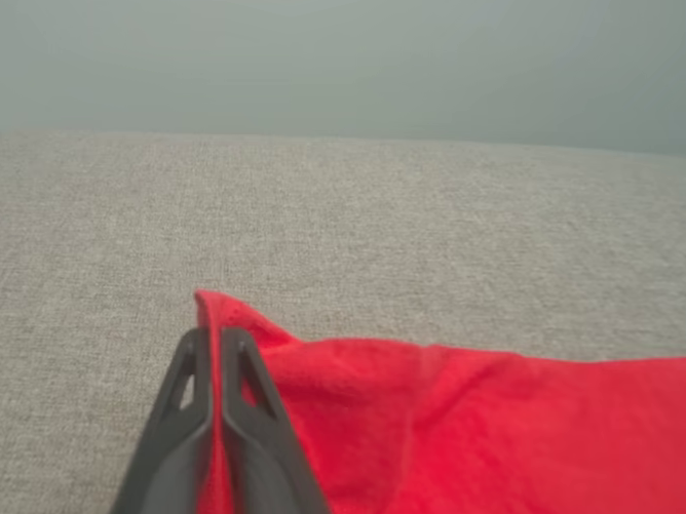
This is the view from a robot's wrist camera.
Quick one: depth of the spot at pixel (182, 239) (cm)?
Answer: roughly 19.7 centimetres
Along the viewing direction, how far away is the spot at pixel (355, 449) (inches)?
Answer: roughly 5.2 inches
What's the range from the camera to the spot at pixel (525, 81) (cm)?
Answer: roughly 56.6 centimetres
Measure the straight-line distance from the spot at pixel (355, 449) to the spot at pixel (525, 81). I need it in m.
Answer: roughly 0.521 metres
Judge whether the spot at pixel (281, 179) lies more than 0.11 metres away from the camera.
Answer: yes
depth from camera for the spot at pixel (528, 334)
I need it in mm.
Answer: roughly 181 millimetres
